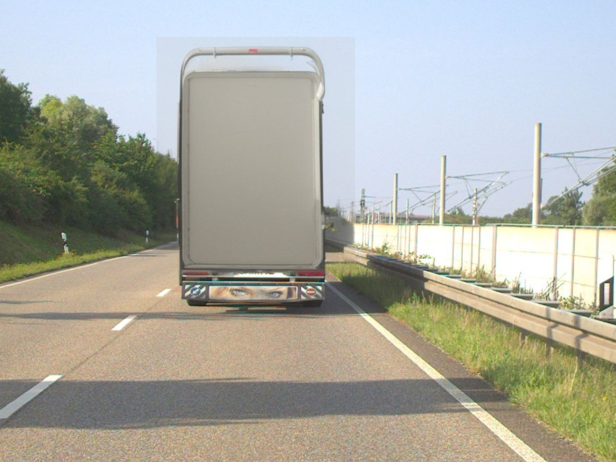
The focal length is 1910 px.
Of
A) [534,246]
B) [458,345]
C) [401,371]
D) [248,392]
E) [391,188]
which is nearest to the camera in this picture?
[248,392]

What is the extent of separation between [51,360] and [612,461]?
9.80 metres

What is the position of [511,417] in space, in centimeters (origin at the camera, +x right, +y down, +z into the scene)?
(160, 145, 1500)

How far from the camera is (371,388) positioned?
17.7 meters

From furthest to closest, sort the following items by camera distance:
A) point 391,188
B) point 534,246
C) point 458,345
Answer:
point 534,246
point 391,188
point 458,345

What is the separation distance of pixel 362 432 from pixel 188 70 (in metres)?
16.9

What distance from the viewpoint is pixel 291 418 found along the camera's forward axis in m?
14.9

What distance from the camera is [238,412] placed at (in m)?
15.3

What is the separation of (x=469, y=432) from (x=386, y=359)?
742 centimetres

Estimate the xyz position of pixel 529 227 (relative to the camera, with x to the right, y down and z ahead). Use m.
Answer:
(9.05, -0.17, 78.55)

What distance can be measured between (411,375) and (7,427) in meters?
5.97

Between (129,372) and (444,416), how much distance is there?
493 centimetres

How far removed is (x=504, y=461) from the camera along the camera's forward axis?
12.4m

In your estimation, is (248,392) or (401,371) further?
(401,371)

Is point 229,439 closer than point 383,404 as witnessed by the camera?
Yes

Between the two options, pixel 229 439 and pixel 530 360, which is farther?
pixel 530 360

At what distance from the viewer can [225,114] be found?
3023cm

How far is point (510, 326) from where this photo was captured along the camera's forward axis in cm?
2447

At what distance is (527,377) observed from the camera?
17268 mm

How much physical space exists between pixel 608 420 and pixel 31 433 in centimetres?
404

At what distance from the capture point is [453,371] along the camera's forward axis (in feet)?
64.3

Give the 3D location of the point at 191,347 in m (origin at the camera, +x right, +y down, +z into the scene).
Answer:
(-1.41, 1.41, 23.24)

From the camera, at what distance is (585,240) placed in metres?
72.5
